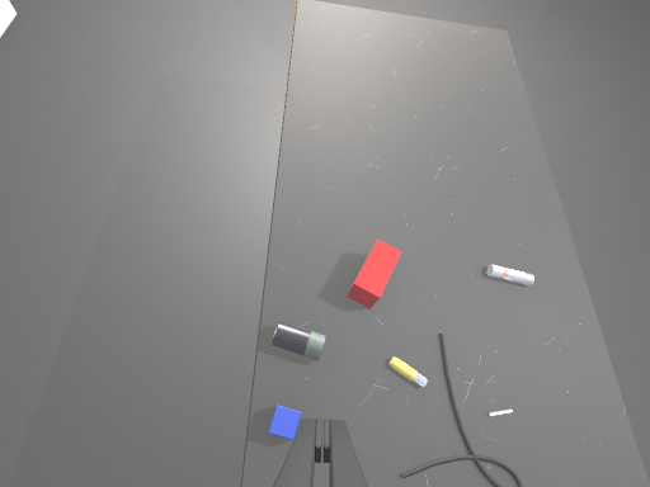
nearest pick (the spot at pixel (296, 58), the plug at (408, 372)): The plug at (408, 372)
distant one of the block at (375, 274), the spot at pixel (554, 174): The spot at pixel (554, 174)
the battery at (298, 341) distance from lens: 17 inches
